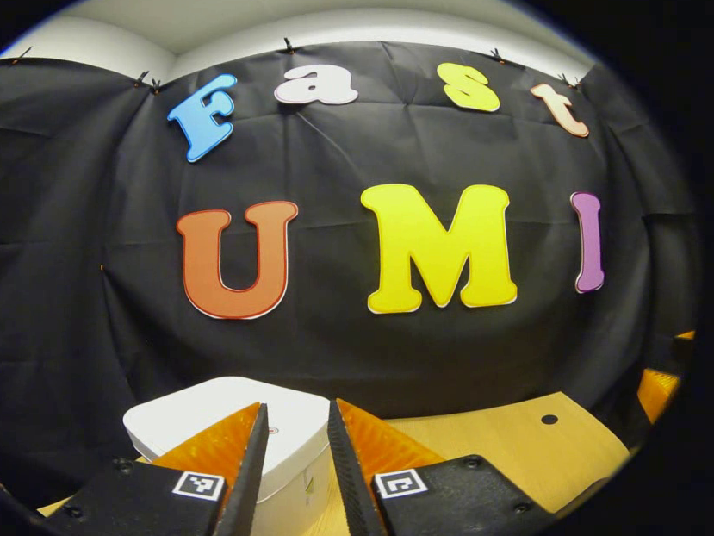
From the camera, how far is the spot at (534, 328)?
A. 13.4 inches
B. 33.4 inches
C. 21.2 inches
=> C
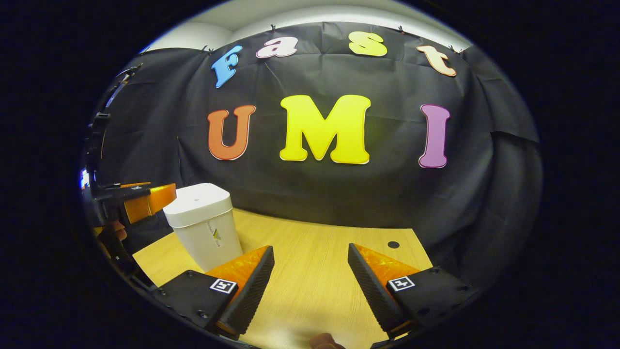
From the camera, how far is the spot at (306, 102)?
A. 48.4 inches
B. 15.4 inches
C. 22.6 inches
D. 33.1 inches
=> C
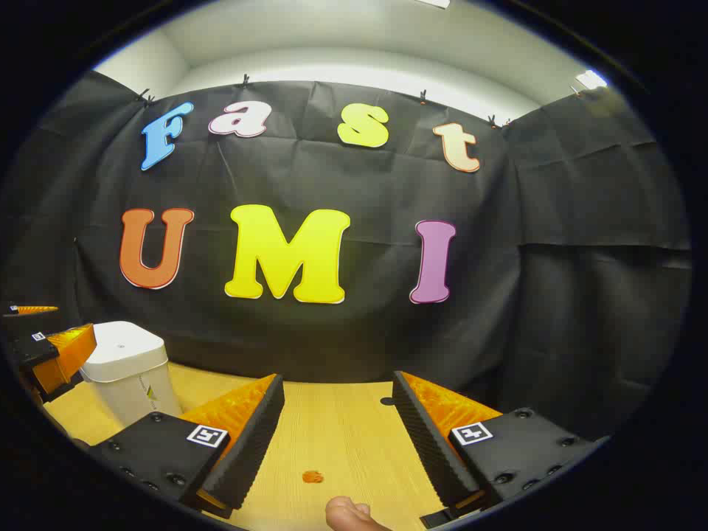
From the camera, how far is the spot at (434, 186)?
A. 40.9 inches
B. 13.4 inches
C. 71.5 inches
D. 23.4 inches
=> D
